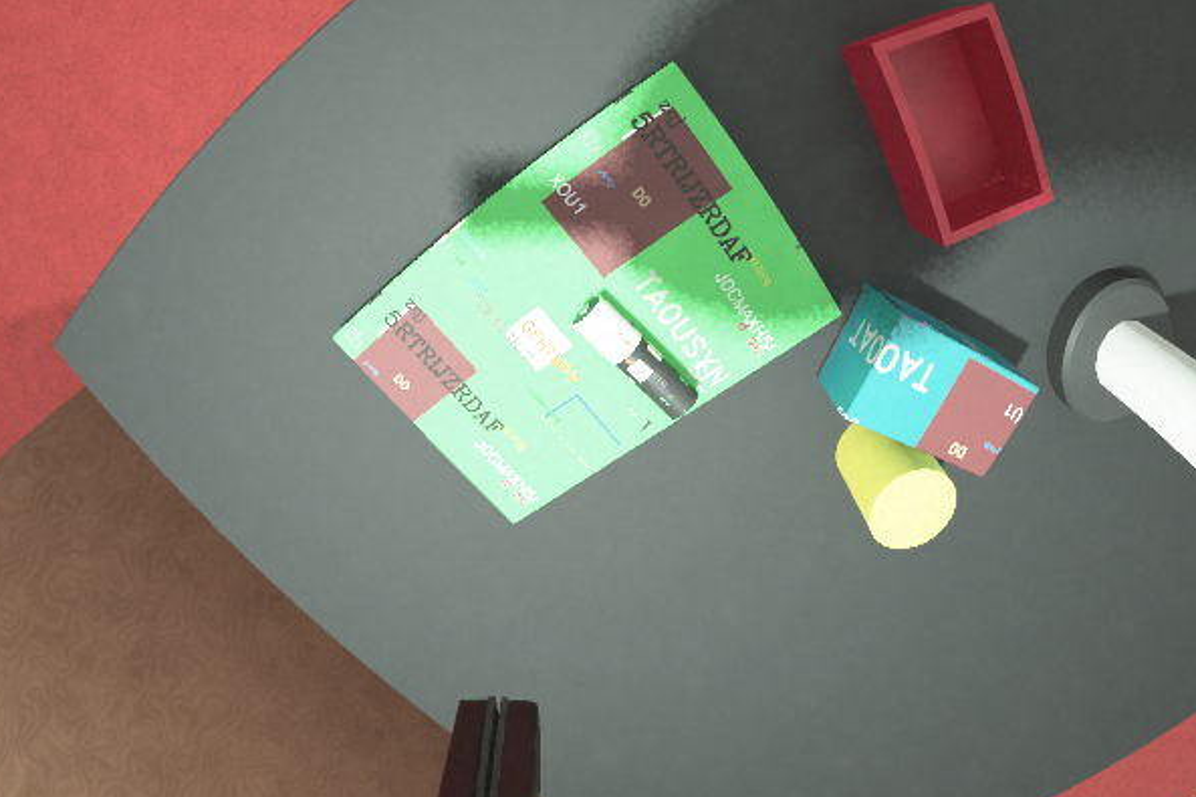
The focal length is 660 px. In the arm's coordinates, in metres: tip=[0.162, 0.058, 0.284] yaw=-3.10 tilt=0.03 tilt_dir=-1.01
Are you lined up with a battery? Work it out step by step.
Battery: pixel (636, 358)
Going straight down, the gripper lands at: (561, 330)
Gap right in the image ≈ 0.034 m
Gap up in the image ≈ -0.006 m
Image right, in the arm's axes = (cos(yaw), sin(yaw)) = (cos(-3.10), sin(-3.10)) = (-0.999, -0.042)
Image up, in the arm's axes = (-sin(yaw), cos(yaw)) = (0.042, -0.999)
Move = gap right × image right + gap up × image up = 0.034 × (-0.999, -0.042) + (-0.006) × (0.042, -0.999) = (-0.034, 0.005) m
Target = tip + move = (0.162, 0.058) + (-0.034, 0.005) = (0.128, 0.063) m
Length of the move = √((-0.034)² + 0.005²) = 0.034 m
Lined up (within 0.02 m)? 0.034 ≥ 0.02, so no
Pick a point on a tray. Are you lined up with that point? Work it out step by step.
Tray: pixel (952, 122)
Going straight down, the gripper lands at: (561, 330)
Gap right in the image ≈ 0.181 m
Gap up in the image ≈ 0.110 m
Image right, in the arm's axes = (cos(yaw), sin(yaw)) = (cos(-3.10), sin(-3.10)) = (-0.999, -0.042)
Image up, in the arm's axes = (-sin(yaw), cos(yaw)) = (0.042, -0.999)
Move = gap right × image right + gap up × image up = 0.181 × (-0.999, -0.042) + 0.110 × (0.042, -0.999) = (-0.176, -0.117) m
Target = tip + move = (0.162, 0.058) + (-0.176, -0.117) = (-0.014, -0.059) m
Length of the move = √((-0.176)² + (-0.117)²) = 0.211 m
Lined up (within 0.02 m)? 0.211 ≥ 0.02, so no
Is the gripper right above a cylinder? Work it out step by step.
Cylinder: pixel (896, 487)
Going straight down, the gripper lands at: (561, 330)
Gap right in the image ≈ 0.157 m
Gap up in the image ≈ -0.055 m
Image right, in the arm's axes = (cos(yaw), sin(yaw)) = (cos(-3.10), sin(-3.10)) = (-0.999, -0.042)
Image up, in the arm's axes = (-sin(yaw), cos(yaw)) = (0.042, -0.999)
Move = gap right × image right + gap up × image up = 0.157 × (-0.999, -0.042) + (-0.055) × (0.042, -0.999) = (-0.159, 0.048) m
Target = tip + move = (0.162, 0.058) + (-0.159, 0.048) = (0.003, 0.106) m
Length of the move = √((-0.159)² + 0.048²) = 0.166 m
Lined up (within 0.02 m)? 0.166 ≥ 0.02, so no
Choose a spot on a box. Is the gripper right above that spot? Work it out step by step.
Box: pixel (924, 382)
Going straight down, the gripper lands at: (561, 330)
Gap right in the image ≈ 0.164 m
Gap up in the image ≈ -0.006 m
Image right, in the arm's axes = (cos(yaw), sin(yaw)) = (cos(-3.10), sin(-3.10)) = (-0.999, -0.042)
Image up, in the arm's axes = (-sin(yaw), cos(yaw)) = (0.042, -0.999)
Move = gap right × image right + gap up × image up = 0.164 × (-0.999, -0.042) + (-0.006) × (0.042, -0.999) = (-0.164, -0.001) m
Target = tip + move = (0.162, 0.058) + (-0.164, -0.001) = (-0.002, 0.057) m
Length of the move = √((-0.164)² + (-0.001)²) = 0.164 m
Lined up (within 0.02 m)? 0.164 ≥ 0.02, so no
